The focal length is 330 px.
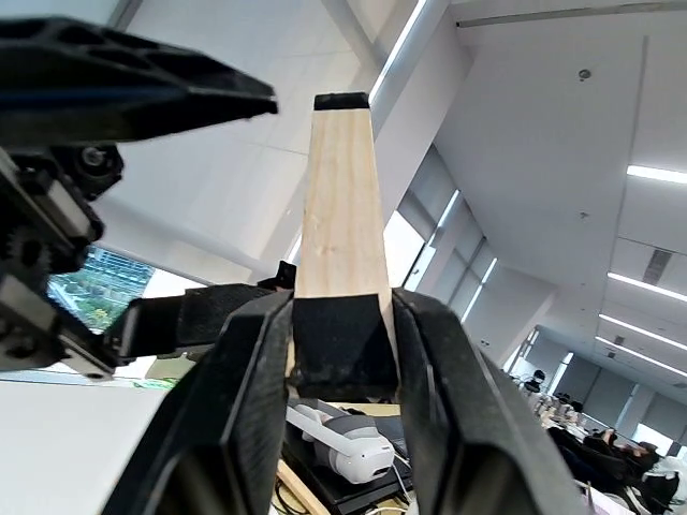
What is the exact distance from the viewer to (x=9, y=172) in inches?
4.13

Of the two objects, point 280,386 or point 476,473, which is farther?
point 280,386

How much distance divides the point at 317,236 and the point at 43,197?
10.1 centimetres

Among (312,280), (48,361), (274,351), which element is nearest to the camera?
(274,351)

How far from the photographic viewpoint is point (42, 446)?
0.39 m

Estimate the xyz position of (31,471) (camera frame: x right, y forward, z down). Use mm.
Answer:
(-348, 353, 218)

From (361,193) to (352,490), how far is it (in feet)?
2.16

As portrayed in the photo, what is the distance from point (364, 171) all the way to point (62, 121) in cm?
9.1

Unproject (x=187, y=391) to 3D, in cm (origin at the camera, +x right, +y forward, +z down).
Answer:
(-2.9, 6.0, 2.1)

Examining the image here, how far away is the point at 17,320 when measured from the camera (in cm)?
11.1

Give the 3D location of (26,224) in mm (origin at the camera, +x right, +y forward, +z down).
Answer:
(-116, 118, -19)

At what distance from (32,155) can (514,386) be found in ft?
0.55

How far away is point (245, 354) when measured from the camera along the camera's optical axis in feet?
0.21

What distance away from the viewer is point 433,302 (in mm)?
84

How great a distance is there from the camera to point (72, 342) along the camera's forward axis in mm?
132

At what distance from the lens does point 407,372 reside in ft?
0.25

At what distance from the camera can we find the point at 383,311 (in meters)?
0.10

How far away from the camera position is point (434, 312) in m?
0.08

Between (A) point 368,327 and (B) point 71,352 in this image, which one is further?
(B) point 71,352

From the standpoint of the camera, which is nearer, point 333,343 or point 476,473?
point 476,473

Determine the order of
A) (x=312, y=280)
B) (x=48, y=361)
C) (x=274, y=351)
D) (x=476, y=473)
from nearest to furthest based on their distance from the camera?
1. (x=476, y=473)
2. (x=274, y=351)
3. (x=312, y=280)
4. (x=48, y=361)

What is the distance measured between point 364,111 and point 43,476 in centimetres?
50.4

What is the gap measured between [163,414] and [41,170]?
117 mm
